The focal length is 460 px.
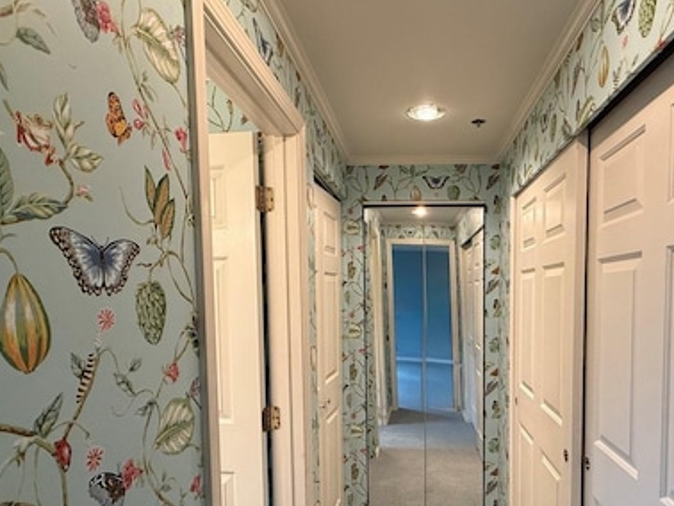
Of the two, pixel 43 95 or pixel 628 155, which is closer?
pixel 43 95

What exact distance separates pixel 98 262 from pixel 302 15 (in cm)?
115

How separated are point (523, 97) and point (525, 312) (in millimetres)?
996

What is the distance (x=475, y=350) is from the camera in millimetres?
2975

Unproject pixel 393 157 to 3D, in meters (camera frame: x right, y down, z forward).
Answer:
(0.38, -0.57, 2.93)

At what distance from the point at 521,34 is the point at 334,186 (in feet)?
4.21

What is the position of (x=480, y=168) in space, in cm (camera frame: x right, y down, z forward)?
(93, -52, 288)

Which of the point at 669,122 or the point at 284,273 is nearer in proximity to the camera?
the point at 669,122

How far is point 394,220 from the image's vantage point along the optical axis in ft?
10.4

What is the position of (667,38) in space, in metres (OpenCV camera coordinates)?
(0.70, -0.45, 0.93)

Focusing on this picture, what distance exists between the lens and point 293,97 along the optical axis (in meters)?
1.76

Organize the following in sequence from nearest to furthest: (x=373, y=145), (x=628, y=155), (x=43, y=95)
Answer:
(x=43, y=95) → (x=628, y=155) → (x=373, y=145)

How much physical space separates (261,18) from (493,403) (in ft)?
7.74

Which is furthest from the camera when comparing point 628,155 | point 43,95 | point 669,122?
point 628,155

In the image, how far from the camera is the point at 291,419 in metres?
1.65

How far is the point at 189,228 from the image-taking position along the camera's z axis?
93 centimetres

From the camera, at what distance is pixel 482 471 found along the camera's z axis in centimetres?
279

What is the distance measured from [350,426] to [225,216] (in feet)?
5.53

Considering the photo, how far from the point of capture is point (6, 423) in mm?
538

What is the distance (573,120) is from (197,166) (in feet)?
4.00

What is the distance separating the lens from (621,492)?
1.09m

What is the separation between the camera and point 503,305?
2.64m
